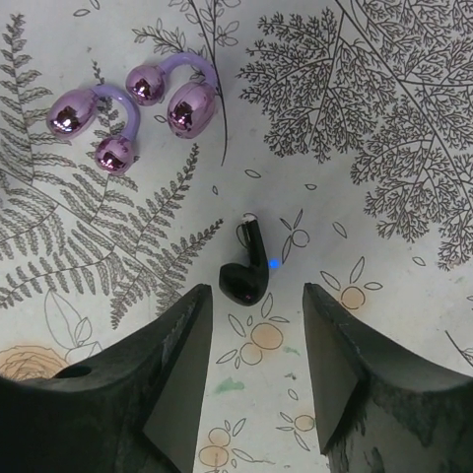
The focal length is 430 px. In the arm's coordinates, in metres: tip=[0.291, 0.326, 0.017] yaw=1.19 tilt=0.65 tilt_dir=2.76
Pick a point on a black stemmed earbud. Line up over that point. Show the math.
Black stemmed earbud: pixel (243, 269)
Where the gripper would land: (257, 289)
Error right in the image ≈ -0.005 m
Error up in the image ≈ 0.007 m
Image right, in the arm's axes = (cos(yaw), sin(yaw)) = (cos(1.19), sin(1.19)) = (0.372, 0.928)
Image up, in the arm's axes = (-sin(yaw), cos(yaw)) = (-0.928, 0.372)
Move = error right × image right + error up × image up = -0.005 × (0.372, 0.928) + 0.007 × (-0.928, 0.372) = (-0.008, -0.002) m
Goal = tip + move = (0.291, 0.326) + (-0.008, -0.002) = (0.283, 0.324) m
Length of the move = √((-0.008)² + (-0.002)²) = 0.008 m
Lined up before the move (within 0.02 m)? 0.008 < 0.02, so yes
